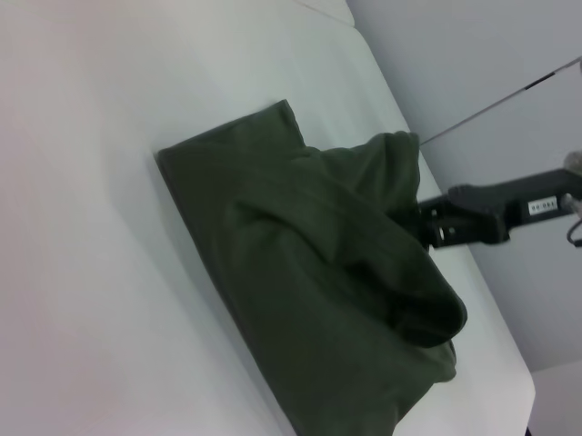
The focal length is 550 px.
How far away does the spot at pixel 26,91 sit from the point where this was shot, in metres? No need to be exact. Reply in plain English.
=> The spot at pixel 26,91 appears at a camera distance of 0.29 metres.
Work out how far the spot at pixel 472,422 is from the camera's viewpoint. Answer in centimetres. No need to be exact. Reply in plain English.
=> In this image, the depth of the spot at pixel 472,422 is roughly 55 centimetres.
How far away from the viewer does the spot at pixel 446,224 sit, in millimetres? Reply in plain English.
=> The spot at pixel 446,224 has a depth from the camera of 495 millimetres.
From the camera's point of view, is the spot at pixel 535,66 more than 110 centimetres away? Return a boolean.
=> false
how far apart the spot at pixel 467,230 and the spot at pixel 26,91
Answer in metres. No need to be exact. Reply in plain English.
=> The spot at pixel 26,91 lies at a distance from the spot at pixel 467,230 of about 0.36 metres.
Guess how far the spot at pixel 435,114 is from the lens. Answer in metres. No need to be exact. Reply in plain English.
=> The distance from the camera to the spot at pixel 435,114 is 0.83 metres.
